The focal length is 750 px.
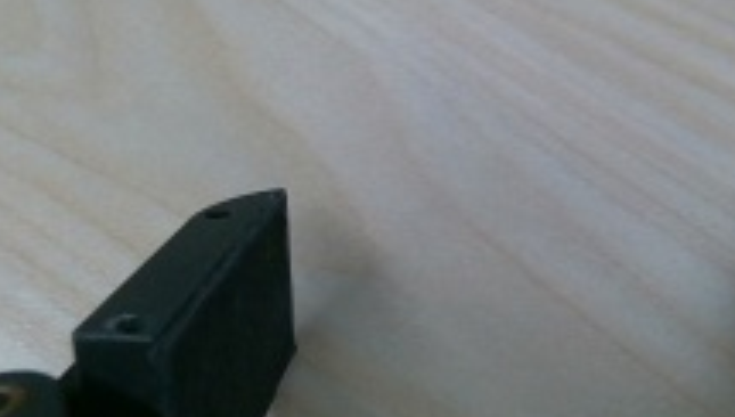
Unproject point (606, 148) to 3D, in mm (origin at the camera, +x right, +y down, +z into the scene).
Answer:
(37, -9, 112)

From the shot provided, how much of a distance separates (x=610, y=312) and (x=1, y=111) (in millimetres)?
102

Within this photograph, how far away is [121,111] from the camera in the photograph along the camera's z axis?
126 mm

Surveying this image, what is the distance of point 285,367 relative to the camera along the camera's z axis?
10.3 cm

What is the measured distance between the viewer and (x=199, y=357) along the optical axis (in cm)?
6.8

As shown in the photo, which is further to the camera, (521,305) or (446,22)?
(446,22)

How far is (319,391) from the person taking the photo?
0.10 m

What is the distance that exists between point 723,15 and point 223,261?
9.5 cm

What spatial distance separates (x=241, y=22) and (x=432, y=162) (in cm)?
4.3

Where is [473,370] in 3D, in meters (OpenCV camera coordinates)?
(0.015, 0.022, 0.102)

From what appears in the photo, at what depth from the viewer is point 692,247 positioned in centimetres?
10.4

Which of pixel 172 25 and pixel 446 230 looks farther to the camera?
pixel 172 25

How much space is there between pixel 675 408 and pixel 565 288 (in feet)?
0.07

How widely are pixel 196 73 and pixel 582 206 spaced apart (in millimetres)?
67

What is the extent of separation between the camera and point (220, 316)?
0.07 metres

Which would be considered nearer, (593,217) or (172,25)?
(593,217)

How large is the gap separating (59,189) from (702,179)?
99 millimetres

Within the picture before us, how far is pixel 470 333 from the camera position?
0.341 ft

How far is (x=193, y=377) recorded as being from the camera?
6.7 centimetres

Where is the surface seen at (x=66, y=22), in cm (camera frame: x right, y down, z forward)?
(-5.1, -3.2, 13.5)

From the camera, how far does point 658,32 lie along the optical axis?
4.70 inches
